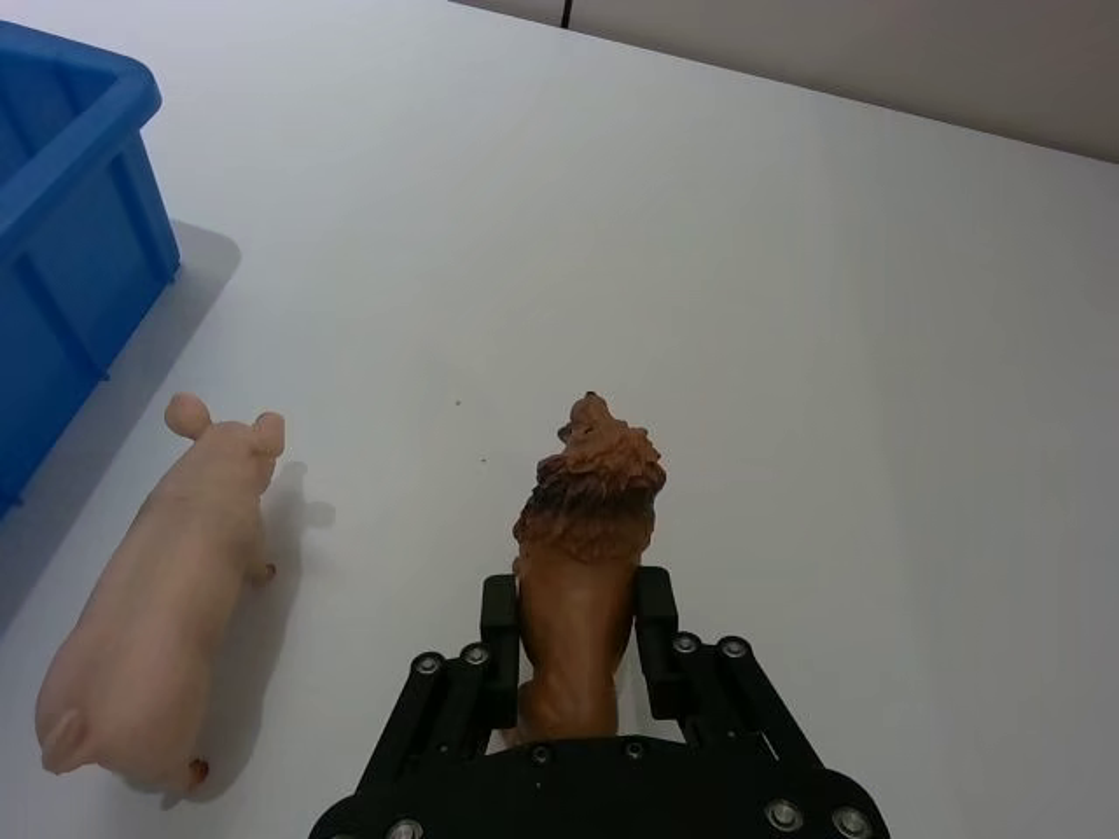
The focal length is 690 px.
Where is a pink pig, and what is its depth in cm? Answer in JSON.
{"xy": [159, 612], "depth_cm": 14.7}
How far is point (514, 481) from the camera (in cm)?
23.3
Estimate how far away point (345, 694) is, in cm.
18.8
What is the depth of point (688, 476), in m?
0.242
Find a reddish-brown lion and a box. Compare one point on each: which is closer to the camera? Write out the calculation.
Reddish-brown lion: pixel (586, 560), depth: about 16.0 cm
Box: pixel (70, 229), depth: about 19.5 cm
Compare the depths: 16.0 < 19.5
Closer: reddish-brown lion
